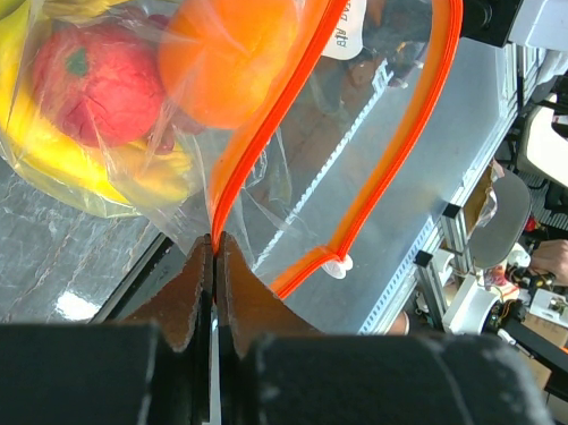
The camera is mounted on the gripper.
Prompt: Jaw opening for the red fruit at (x=96, y=85)?
1) 61 mm
2) 39 mm
Response: 1

Prompt: From where this photo was taken, how far away is the red fruit at (x=96, y=85)?
1) 204 mm
2) 105 mm
3) 54 mm
4) 28 mm
Response: 1

